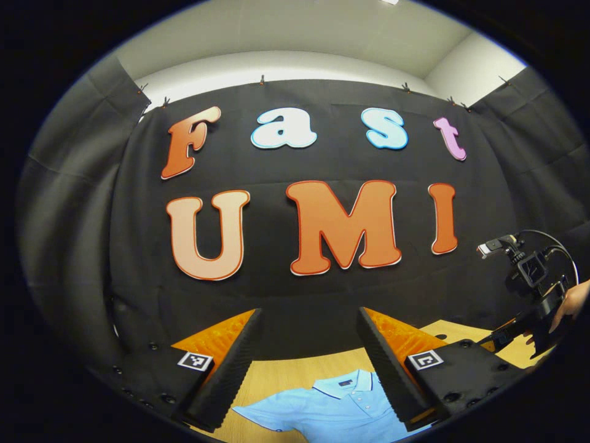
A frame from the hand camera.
Q1. How much further from the camera does the spot at [293, 111] appear to be than the spot at [212, 307]? Use millimetres.
A1. 125 millimetres

Q2. what is distance of the spot at [390, 205] to the camera
Use millimetres.
A2. 598 millimetres

Q3. Determine whether the spot at [291, 243] is positioned at a distance of less than 1000 millimetres from the camera. Reply YES or NO.
A3. YES

Q4. the spot at [163, 173] further than 900 millimetres from cam
Reply YES or NO.
A4. NO

Q5. Please tell me the depth of the spot at [381, 256] as seen from the camera. Use millimetres.
A5. 576 millimetres

